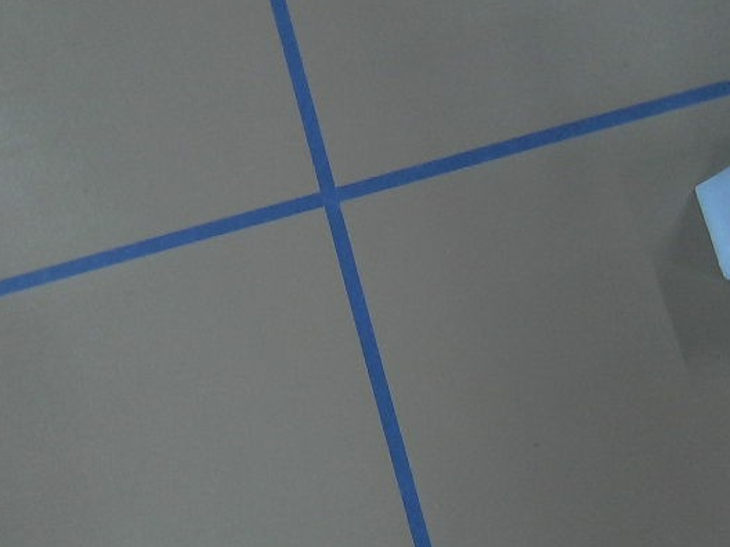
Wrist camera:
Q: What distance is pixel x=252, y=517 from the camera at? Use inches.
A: 15.5 in
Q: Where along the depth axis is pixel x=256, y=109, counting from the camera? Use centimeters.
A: 42.3 cm
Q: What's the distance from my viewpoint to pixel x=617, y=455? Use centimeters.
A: 39.0 cm
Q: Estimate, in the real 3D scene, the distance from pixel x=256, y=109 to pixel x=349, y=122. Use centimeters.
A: 6.1 cm
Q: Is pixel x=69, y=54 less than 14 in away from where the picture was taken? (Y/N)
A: N
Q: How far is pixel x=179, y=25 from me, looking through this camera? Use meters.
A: 0.432 m
